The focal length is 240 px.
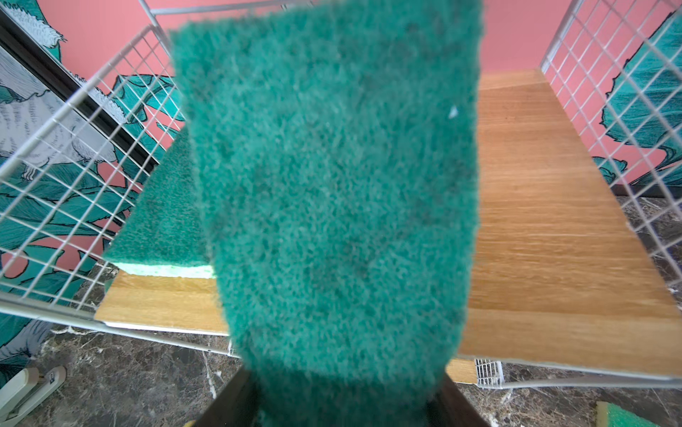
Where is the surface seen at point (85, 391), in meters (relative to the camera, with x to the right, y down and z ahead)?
(-0.391, 0.246, 0.368)

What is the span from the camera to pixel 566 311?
103mm

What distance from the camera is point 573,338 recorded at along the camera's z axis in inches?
3.86

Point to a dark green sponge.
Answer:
(332,185)

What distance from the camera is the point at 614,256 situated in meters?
0.11

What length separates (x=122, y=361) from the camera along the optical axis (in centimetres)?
38.2

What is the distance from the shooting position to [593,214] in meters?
0.12

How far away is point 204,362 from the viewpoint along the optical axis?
0.36 metres

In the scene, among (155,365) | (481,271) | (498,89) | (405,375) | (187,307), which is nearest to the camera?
(405,375)

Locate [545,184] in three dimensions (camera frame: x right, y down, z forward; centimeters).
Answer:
(11.6, -1.9, 13.4)

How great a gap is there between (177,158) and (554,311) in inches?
9.18

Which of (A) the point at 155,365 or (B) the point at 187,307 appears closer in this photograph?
(B) the point at 187,307

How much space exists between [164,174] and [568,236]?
240mm

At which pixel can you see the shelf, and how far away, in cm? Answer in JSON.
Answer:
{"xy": [546, 221], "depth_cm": 12.3}

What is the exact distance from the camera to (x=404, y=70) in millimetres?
52

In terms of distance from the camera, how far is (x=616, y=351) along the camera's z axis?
0.09 m

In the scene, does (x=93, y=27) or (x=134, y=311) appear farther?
(x=93, y=27)

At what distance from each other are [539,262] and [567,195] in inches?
1.73

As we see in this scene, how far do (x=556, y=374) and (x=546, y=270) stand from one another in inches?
11.45
